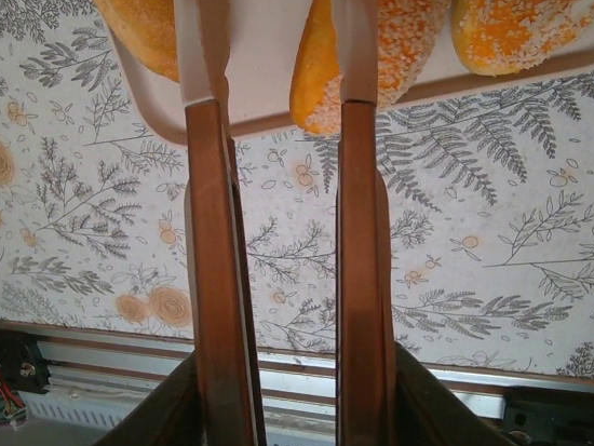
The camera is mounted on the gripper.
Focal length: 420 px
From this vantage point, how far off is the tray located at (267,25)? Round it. 23 centimeters
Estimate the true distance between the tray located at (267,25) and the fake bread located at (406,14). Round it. 9 centimeters
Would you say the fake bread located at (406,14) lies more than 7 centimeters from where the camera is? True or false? true
